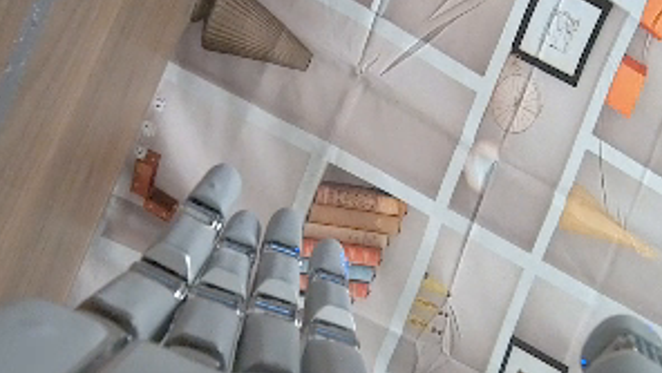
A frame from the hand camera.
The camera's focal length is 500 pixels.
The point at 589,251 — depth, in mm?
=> Roughly 646 mm from the viewpoint.
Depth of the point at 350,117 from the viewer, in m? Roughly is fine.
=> About 0.59 m from the camera.
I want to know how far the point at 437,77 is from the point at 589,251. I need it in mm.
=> 286 mm or so.
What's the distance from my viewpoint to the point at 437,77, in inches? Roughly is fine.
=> 24 in.
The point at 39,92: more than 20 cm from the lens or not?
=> yes
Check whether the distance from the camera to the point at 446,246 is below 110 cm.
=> yes
